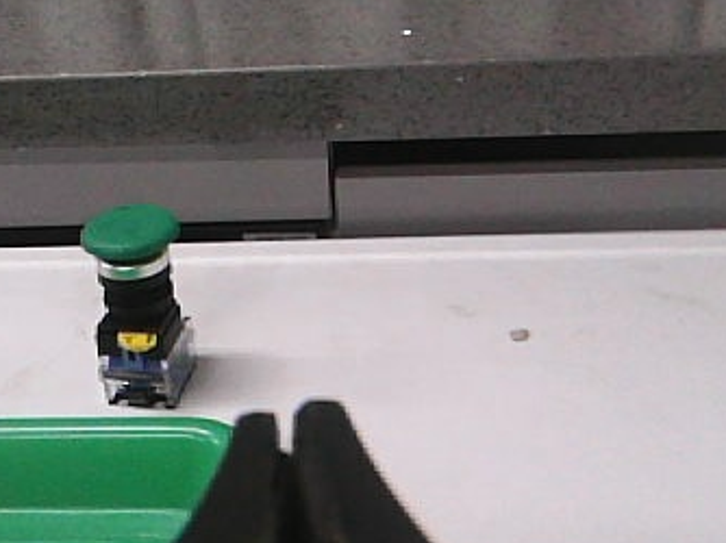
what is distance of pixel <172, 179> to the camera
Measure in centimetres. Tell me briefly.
About 55.3 cm.
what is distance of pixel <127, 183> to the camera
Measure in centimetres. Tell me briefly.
About 55.4 cm.
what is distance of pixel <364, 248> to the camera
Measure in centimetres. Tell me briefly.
About 55.0 cm.
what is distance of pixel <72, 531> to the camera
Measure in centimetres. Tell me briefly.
About 37.9 cm.
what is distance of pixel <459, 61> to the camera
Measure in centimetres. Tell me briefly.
About 50.6 cm.
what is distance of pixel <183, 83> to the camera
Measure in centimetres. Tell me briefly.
About 51.0 cm.
